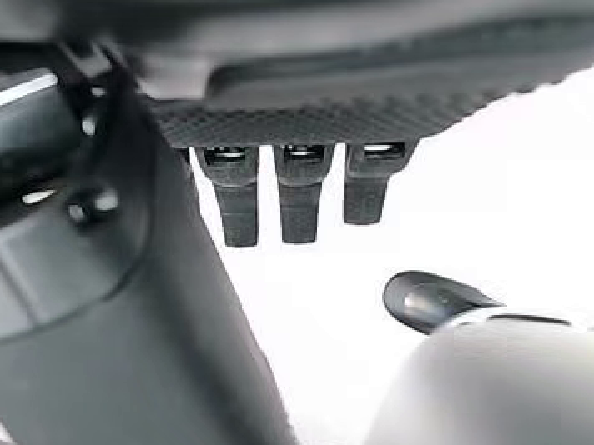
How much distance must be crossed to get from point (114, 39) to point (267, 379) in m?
0.054

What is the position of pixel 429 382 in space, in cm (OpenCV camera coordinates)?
(3.0, 3.7, 11.6)

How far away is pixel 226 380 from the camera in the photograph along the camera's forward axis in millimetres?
67

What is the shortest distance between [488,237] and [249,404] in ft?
1.731

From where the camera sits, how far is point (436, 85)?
6.7 centimetres

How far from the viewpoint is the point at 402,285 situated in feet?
1.852

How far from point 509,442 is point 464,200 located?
19.35 inches

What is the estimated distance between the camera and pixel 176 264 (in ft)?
0.200

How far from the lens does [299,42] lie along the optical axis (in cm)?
5.5

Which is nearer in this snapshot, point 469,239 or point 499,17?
point 499,17

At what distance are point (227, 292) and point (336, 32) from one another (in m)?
0.037

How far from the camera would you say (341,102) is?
0.075 meters

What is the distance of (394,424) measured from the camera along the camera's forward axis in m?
0.110

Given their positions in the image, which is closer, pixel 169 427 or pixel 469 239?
pixel 169 427

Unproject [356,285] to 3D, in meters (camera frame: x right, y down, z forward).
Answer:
(0.066, 0.072, 0.576)

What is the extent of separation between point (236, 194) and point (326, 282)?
434mm

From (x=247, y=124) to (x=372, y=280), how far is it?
19.82 inches

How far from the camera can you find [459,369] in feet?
0.385

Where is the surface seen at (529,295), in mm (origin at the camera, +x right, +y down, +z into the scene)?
(240, 78, 547)

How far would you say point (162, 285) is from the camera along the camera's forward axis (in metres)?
0.059

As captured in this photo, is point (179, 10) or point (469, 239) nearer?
point (179, 10)
